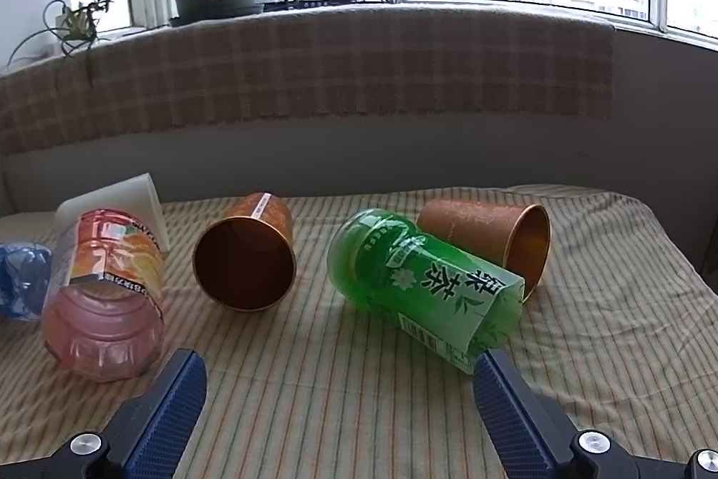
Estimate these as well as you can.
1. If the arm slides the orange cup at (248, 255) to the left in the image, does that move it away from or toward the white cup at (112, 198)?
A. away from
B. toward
B.
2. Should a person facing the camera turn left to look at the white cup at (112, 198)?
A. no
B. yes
A.
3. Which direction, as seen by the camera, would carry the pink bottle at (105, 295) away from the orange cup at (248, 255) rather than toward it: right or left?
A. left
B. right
A.
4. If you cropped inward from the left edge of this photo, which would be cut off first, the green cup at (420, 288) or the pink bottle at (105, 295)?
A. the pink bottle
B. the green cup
A.
